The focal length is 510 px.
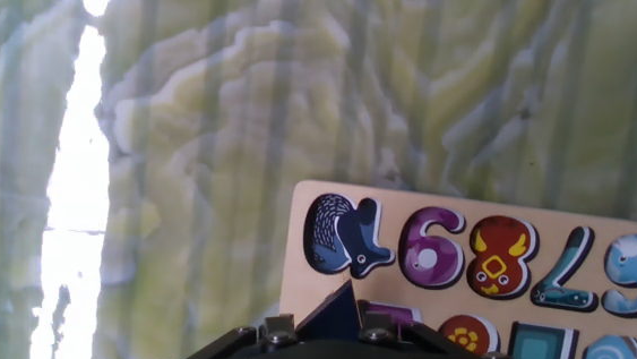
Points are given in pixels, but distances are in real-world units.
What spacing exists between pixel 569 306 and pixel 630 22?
0.16 m

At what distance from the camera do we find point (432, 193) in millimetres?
292

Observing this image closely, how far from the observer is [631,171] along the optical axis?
280 mm

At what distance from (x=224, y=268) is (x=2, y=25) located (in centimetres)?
19.1

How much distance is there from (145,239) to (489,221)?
0.665ft

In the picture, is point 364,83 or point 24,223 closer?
point 364,83

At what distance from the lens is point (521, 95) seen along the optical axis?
28.1cm

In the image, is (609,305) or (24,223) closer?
(609,305)

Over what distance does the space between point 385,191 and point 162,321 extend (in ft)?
0.52

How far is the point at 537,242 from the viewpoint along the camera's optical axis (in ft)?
0.93

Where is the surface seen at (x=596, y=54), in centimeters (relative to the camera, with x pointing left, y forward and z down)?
(-15.2, 27.5, -6.8)

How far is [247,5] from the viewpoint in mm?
290

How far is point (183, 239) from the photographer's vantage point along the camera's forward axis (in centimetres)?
31.0

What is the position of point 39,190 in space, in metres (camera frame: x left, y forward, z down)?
(0.168, 0.315, 0.007)

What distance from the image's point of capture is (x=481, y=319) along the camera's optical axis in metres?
0.29

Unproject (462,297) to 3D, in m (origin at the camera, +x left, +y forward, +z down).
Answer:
(-0.083, 0.292, 0.068)

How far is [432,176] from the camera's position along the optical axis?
291 mm

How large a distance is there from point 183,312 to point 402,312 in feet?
0.43

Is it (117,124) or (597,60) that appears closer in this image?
(597,60)

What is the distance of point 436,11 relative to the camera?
280 mm

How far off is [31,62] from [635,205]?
356 millimetres
